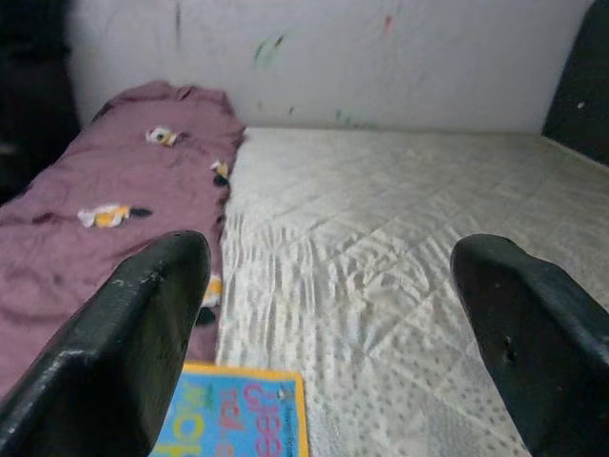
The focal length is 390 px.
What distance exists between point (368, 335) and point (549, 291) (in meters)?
0.530

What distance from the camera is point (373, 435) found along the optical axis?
0.443 m

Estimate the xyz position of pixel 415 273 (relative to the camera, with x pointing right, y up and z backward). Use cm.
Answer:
(19.9, -8.1, -71.1)

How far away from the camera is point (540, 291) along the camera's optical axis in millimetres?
68

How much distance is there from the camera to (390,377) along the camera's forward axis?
51.1 centimetres

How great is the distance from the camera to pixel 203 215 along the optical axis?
81.0 cm

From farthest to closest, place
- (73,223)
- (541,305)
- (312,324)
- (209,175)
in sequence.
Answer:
(209,175)
(73,223)
(312,324)
(541,305)

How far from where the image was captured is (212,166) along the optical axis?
100.7 cm

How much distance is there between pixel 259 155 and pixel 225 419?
88.1 centimetres

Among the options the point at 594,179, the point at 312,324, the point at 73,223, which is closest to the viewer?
the point at 312,324

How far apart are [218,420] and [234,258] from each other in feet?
1.113

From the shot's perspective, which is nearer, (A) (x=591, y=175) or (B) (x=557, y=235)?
(B) (x=557, y=235)

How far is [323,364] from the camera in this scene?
0.526 m

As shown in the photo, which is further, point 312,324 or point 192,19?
point 192,19

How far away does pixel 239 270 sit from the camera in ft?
2.273

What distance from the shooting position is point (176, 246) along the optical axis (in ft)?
0.286

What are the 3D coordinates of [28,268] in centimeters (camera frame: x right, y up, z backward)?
(-45.8, -6.2, -63.4)

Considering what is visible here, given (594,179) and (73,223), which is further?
(594,179)

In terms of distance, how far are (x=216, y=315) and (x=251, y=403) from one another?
0.159 m

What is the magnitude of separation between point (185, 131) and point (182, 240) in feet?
4.012

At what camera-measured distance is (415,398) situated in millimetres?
486

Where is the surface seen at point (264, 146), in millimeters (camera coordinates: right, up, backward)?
(-140, 272, -1260)

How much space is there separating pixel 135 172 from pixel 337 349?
0.710m
